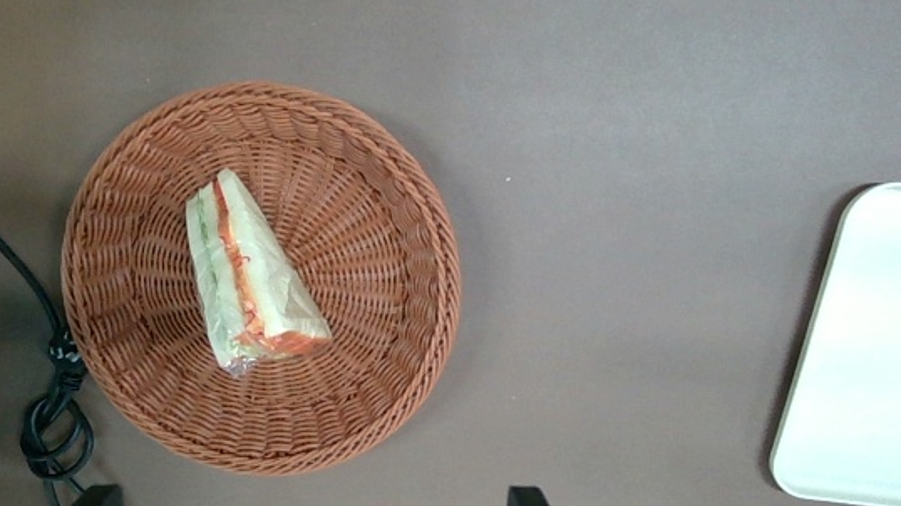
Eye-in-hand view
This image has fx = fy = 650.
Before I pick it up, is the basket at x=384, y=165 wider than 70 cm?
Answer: No
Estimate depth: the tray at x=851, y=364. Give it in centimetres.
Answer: I'd say 51.9 cm.
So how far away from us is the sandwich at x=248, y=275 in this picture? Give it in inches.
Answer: 16.6 in or so.
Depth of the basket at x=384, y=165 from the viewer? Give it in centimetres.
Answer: Estimated at 45.1 cm.
